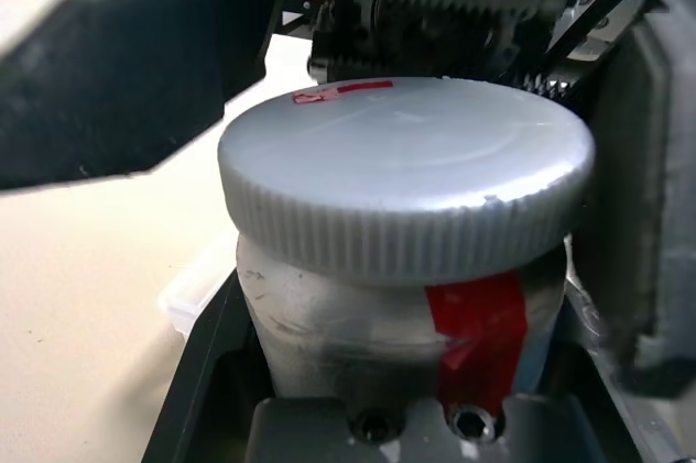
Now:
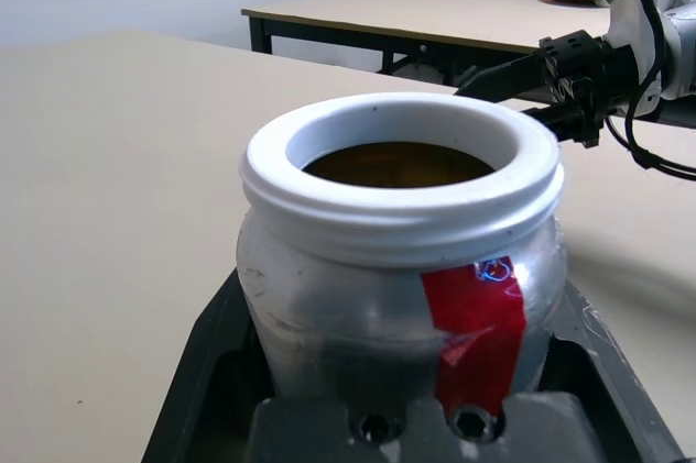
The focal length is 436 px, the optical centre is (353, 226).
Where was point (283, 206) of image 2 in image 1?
moved
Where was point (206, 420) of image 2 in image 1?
on the gripper
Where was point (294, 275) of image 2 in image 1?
moved
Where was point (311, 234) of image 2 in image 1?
moved
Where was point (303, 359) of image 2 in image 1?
on the gripper
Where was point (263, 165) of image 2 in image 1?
moved
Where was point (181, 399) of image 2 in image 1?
on the gripper
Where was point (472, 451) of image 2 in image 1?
on the gripper
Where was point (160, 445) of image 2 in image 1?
on the gripper
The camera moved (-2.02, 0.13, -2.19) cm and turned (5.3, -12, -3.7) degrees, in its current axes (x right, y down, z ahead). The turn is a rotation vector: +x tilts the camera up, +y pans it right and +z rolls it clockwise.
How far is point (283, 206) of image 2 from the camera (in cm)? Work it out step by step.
In image 1: it moved, so can't triangulate
Depth by eye ≈ 6.5 cm
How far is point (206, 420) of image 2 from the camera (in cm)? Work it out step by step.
In image 1: it moves with the camera, so can't triangulate
Depth by eye ≈ 7.0 cm
